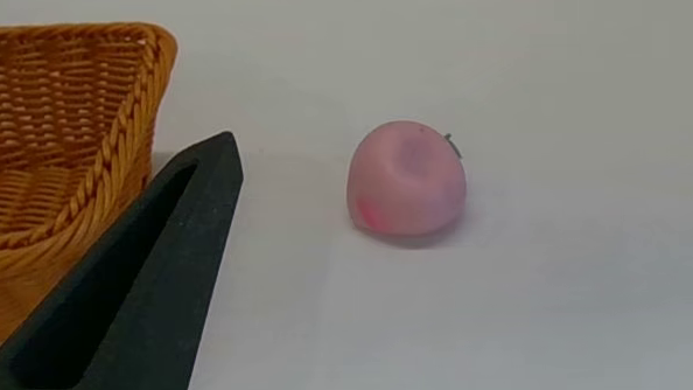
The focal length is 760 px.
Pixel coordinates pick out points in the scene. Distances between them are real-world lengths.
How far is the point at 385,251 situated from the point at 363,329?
0.051 metres

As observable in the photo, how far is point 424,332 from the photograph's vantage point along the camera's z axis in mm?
345

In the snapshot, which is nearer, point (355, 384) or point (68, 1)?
point (355, 384)

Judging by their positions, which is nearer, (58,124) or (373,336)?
(373,336)

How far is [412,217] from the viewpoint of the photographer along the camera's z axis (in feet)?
1.217

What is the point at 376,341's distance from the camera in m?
0.345

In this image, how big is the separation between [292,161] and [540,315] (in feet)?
0.599

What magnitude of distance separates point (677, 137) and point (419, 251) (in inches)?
6.93

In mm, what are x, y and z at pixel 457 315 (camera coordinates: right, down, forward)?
(53, 56, 349)

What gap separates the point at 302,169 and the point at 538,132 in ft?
0.467

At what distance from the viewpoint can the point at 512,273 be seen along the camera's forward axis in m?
0.364

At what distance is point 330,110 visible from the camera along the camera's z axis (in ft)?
1.621

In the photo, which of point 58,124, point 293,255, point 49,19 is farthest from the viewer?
point 49,19

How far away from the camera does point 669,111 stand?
17.51 inches

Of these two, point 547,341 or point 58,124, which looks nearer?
point 547,341

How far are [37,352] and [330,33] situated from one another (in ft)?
1.657

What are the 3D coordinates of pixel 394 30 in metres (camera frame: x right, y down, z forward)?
(0.038, -0.122, 0.563)

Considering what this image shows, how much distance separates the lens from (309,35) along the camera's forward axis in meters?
0.571

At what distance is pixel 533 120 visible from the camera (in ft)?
1.498

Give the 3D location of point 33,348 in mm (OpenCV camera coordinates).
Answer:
(-32, 16, 85)

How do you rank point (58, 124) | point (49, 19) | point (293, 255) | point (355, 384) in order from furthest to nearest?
1. point (49, 19)
2. point (58, 124)
3. point (293, 255)
4. point (355, 384)

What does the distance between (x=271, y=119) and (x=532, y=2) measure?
0.232 m

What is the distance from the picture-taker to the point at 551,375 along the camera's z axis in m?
0.317
